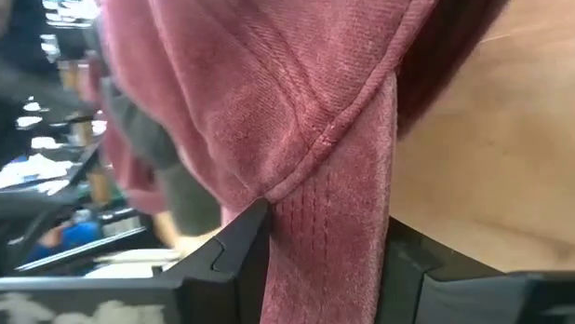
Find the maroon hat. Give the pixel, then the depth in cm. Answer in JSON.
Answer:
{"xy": [328, 210], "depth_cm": 8.6}

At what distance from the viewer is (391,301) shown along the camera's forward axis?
0.253ft

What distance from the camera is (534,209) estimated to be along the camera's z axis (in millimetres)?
109

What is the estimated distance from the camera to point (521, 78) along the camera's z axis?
10.3 cm

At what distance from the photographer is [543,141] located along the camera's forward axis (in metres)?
0.102

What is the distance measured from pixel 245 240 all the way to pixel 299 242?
0.027 metres

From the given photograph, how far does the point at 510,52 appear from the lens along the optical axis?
10.4 centimetres

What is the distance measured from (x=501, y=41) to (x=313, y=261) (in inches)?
3.89

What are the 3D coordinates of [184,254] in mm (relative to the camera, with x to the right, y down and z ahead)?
(-162, 146, 476)

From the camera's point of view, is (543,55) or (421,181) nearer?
(543,55)

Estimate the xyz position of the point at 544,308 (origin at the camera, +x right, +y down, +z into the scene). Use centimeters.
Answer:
(3.2, 1.8, 3.7)

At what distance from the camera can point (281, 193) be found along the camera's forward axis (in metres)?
0.101

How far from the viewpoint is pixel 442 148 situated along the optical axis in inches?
5.07

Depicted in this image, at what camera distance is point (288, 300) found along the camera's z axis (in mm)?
105

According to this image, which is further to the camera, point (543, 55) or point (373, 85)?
point (543, 55)

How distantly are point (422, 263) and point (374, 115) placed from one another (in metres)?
0.035

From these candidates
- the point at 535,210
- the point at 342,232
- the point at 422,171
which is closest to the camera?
the point at 342,232
